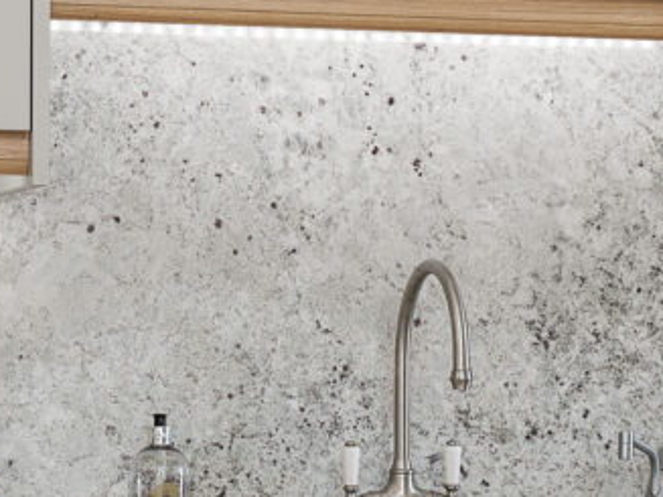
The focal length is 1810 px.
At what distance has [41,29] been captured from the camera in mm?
2047

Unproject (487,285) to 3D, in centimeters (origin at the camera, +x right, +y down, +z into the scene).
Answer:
(21, 5, 247)

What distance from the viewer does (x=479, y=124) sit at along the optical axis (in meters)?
2.48

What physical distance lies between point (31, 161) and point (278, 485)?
1.97 ft

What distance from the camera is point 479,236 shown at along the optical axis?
247 centimetres

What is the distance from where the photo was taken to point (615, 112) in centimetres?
251

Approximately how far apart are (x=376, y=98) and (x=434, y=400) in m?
0.42

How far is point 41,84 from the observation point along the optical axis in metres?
2.06

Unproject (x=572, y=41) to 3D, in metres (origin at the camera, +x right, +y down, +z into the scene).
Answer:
(0.33, -0.28, 2.50)

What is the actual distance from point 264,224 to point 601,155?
48 cm

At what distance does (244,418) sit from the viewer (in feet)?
7.88

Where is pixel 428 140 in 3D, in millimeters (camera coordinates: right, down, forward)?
(132, -145, 2463)

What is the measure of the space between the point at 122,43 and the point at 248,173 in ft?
0.78

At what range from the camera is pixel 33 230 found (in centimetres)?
237

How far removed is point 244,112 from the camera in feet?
7.96

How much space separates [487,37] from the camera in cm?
249

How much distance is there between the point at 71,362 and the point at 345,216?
0.41m

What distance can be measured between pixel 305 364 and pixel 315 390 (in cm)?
4
